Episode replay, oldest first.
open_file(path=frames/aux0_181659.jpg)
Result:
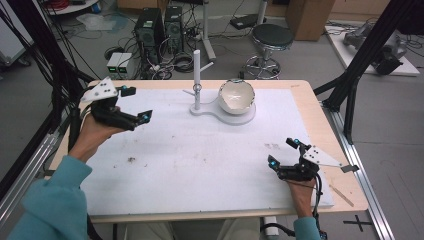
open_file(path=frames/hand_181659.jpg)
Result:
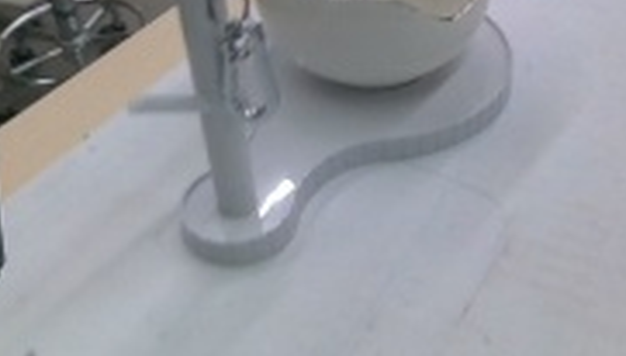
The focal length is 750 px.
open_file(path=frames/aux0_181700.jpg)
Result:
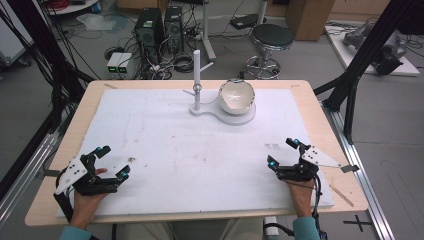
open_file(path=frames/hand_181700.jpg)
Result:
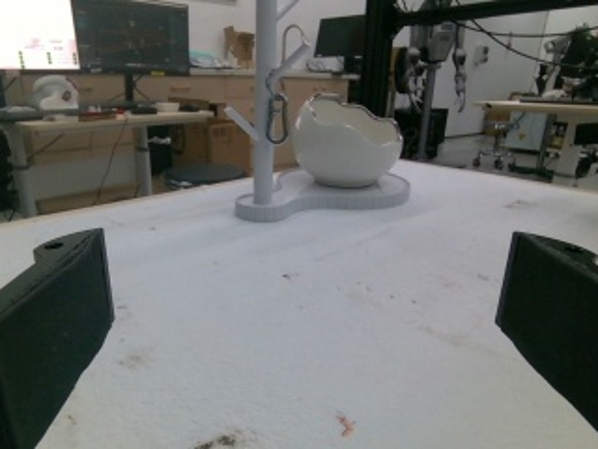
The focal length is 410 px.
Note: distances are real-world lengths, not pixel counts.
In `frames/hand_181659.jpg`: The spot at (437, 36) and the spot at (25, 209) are 9.3 inches apart.
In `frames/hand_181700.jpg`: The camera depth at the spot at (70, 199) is 76.3 inches.
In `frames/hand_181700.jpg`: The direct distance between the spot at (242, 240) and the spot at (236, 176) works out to 43.5 inches.
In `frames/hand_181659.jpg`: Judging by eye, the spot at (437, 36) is 15.2 inches from the camera.
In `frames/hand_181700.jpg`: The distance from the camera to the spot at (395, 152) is 18.9 inches.
